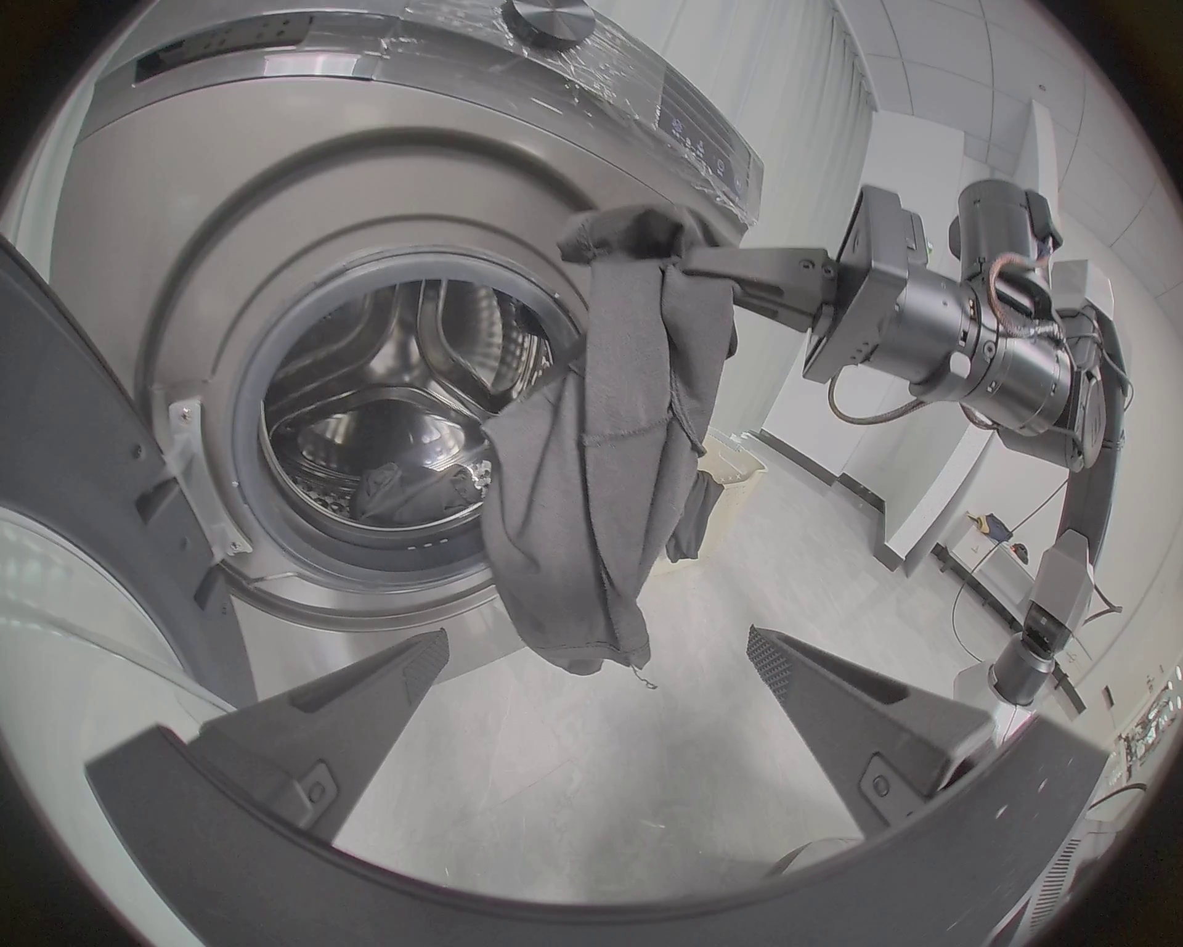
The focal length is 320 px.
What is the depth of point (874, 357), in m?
0.115
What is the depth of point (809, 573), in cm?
105.5
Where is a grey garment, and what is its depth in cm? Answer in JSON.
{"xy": [593, 471], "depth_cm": 15.5}
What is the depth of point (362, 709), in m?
0.051
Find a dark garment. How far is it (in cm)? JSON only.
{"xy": [388, 498], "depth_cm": 38.6}
